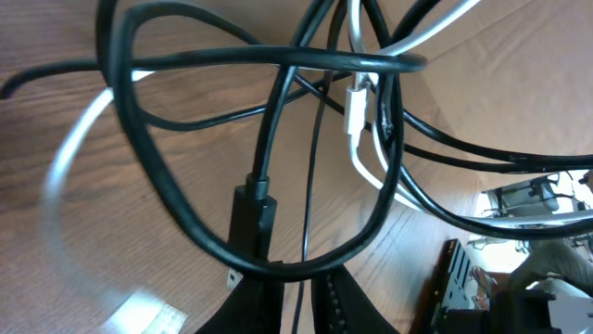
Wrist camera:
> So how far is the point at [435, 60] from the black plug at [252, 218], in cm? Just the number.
87.0
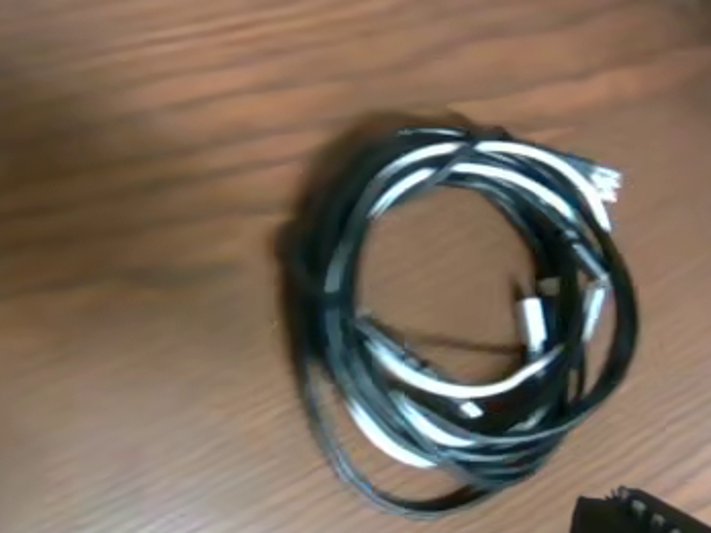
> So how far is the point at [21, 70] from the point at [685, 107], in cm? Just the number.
30.6
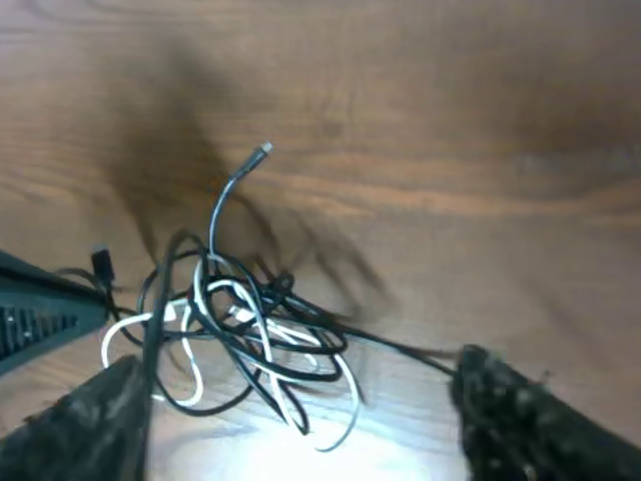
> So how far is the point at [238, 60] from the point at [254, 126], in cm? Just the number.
7.1
